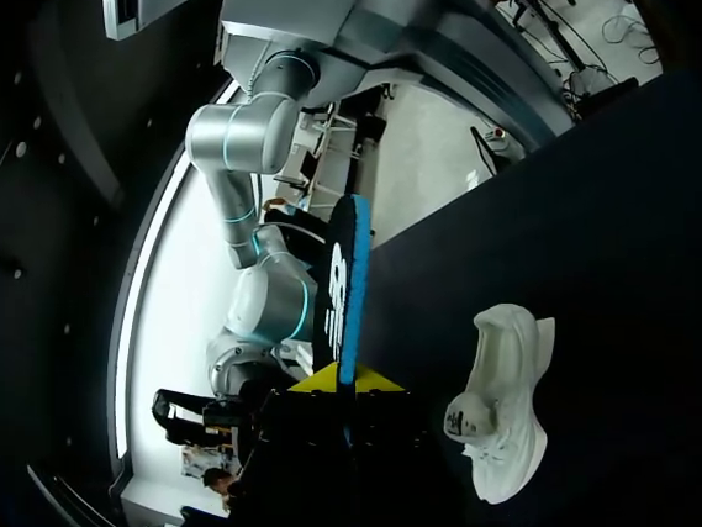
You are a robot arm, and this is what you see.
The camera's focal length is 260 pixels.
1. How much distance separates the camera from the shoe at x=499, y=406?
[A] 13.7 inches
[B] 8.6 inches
B
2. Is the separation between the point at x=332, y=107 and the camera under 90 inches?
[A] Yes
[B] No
B
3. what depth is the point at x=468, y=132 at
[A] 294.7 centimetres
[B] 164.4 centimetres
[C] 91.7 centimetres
B
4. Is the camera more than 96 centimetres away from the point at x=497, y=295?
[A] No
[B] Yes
A
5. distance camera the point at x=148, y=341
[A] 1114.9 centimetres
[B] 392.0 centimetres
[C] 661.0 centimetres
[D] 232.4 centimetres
D
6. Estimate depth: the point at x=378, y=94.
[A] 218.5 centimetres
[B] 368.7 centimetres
B
